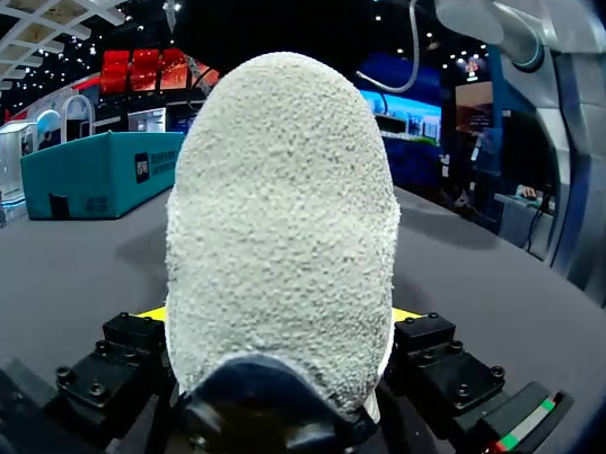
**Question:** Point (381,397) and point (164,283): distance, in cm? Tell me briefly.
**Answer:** Just about 18 centimeters.

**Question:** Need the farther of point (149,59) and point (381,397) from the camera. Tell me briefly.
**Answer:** The more distant is point (149,59).

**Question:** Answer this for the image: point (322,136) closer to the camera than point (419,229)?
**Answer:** yes

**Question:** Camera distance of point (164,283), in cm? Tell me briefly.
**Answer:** Around 17 centimeters.

